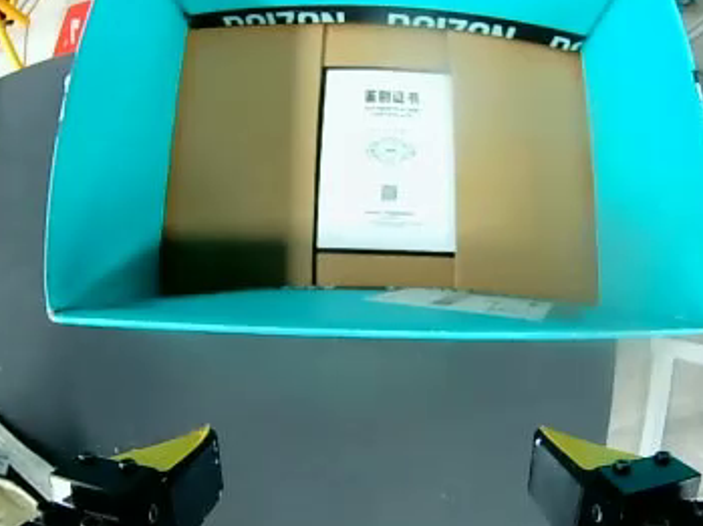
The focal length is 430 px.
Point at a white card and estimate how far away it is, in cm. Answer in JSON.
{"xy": [381, 164], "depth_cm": 34.7}
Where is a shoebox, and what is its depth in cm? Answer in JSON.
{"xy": [117, 136], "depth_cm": 25.1}
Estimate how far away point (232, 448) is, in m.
0.350
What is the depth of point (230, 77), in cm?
33.9
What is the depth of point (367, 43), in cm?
34.2
